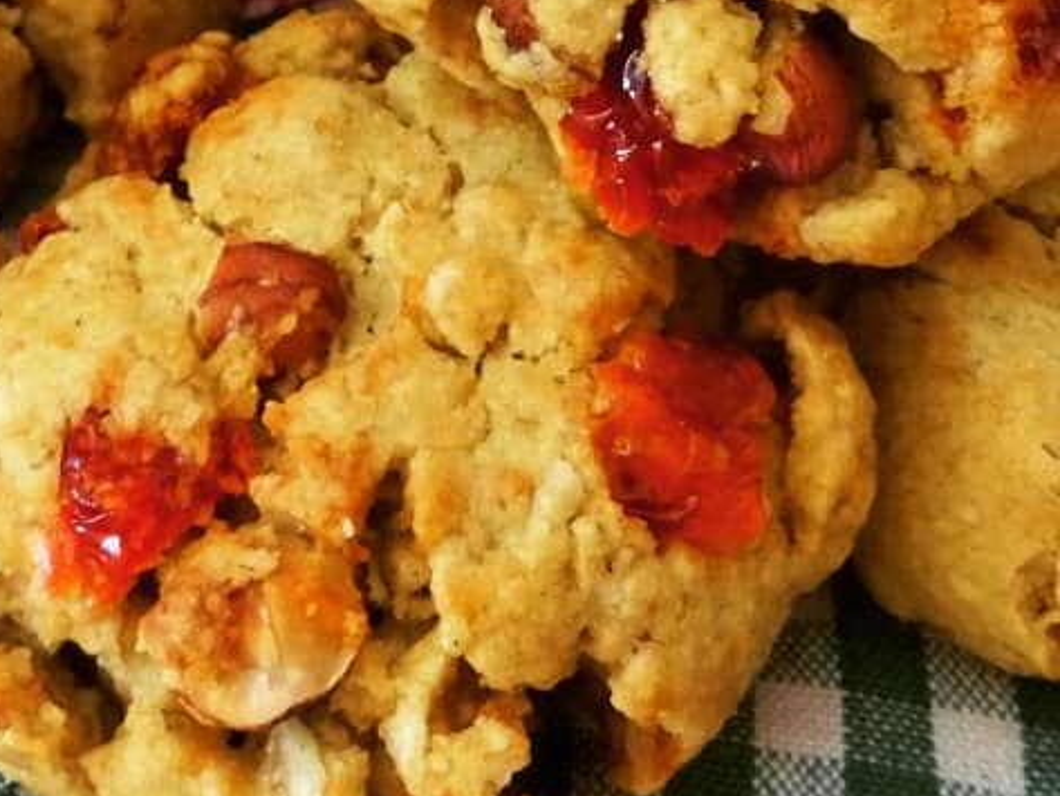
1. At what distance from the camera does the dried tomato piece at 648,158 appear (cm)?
about 22.4cm
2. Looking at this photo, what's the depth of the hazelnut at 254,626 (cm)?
about 22.0cm
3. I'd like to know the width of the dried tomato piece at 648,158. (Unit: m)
about 0.015m
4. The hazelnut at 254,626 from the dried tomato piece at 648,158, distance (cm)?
about 4.3cm
